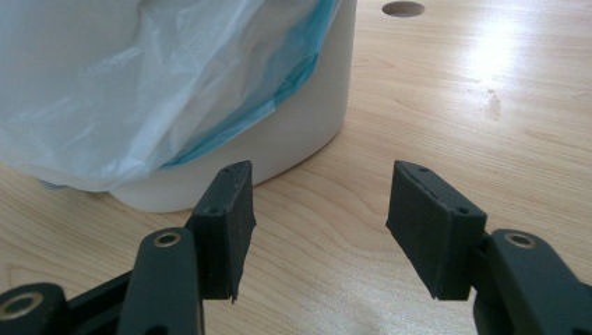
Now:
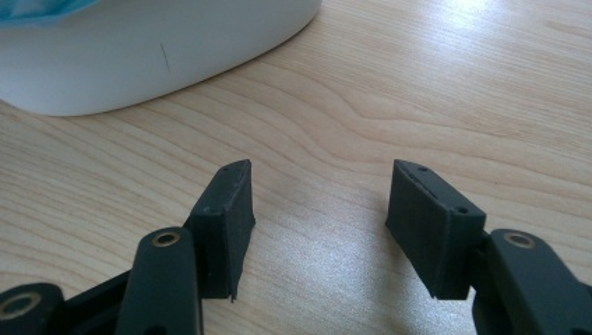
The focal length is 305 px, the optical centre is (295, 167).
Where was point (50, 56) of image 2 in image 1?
[165, 181]
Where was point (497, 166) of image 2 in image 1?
hidden
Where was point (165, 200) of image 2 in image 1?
hidden
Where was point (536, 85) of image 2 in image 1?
[516, 186]
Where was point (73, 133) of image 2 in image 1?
[165, 225]
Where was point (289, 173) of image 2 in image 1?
[320, 259]
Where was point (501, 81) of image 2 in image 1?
[487, 182]
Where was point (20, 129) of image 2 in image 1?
[129, 221]
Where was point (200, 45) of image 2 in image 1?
[256, 164]
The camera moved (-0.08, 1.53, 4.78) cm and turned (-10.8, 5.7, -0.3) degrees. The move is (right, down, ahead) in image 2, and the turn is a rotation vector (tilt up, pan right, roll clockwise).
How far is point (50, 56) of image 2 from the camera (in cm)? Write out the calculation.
In image 1: (165, 181)
Lens distortion: small
Corrected for the turn = (165, 181) rotated by (10.8, -5.7, 0.3) degrees = (126, 122)
Parallax in x = 126 - 50 = 76 px
Pixels from centre = 126 - 295 = -169 px
Depth = (focal length × move right - pixels from centre × move ahead) / parallax = (305 × (-0.08) - (-169) × 4.78) / 76 = (-24.4 - (-807.82)) / 76 = 783.42 / 76 = 10.3 cm
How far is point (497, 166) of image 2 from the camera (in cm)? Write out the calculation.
In image 1: hidden, so can't triangulate
Estimated depth ≈ 12.0 cm
